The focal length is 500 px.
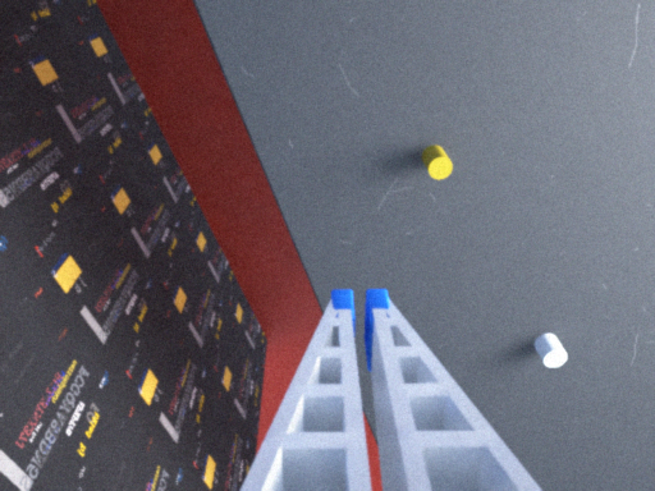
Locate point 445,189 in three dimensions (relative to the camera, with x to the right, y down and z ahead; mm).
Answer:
(99, -46, 417)

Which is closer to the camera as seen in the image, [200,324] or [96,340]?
[96,340]

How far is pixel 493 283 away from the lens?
468 millimetres

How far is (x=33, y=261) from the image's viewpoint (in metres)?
0.56

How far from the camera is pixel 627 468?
0.62 metres

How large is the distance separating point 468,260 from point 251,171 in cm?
71.9

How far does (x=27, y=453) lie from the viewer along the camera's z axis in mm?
481

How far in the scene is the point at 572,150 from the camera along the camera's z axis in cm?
40.3

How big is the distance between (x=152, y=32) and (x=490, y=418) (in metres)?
0.87

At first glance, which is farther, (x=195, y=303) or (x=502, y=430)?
(x=195, y=303)

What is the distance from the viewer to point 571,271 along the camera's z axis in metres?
0.47

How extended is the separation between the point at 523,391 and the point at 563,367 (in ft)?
0.16

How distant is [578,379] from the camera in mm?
538

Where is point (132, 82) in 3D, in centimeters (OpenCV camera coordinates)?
(-37.5, -31.4, 96.2)

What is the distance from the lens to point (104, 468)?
0.58 m

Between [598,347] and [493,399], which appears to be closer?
[598,347]

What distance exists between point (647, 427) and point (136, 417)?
0.63 meters
